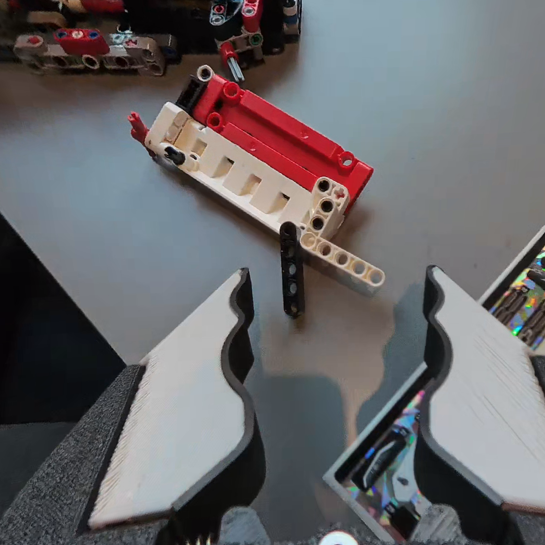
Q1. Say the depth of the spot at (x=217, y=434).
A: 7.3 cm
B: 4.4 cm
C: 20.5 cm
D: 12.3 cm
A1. A: 7.3 cm

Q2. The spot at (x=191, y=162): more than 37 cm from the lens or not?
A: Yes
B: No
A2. B: No

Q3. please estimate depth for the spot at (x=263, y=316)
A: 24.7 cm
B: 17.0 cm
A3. B: 17.0 cm

